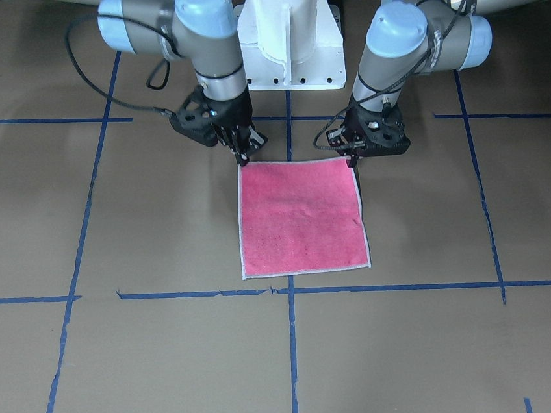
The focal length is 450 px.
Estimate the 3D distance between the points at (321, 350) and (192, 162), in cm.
47.0
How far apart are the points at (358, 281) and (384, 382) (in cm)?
18.6
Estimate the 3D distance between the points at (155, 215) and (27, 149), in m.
0.319
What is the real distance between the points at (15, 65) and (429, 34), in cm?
93.3
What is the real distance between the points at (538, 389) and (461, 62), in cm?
56.3
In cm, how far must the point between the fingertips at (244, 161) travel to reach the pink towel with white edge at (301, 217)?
15.4
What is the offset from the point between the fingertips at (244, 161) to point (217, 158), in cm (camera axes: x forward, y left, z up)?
7.2, 6.8, 1.8
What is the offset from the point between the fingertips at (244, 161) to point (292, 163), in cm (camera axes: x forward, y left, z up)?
7.9, -8.8, 0.8
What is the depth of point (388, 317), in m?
0.817
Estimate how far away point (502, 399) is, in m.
0.765
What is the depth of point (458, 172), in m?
0.959
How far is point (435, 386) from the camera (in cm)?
77.6
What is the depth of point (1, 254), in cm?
83.9
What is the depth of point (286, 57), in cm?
99.6
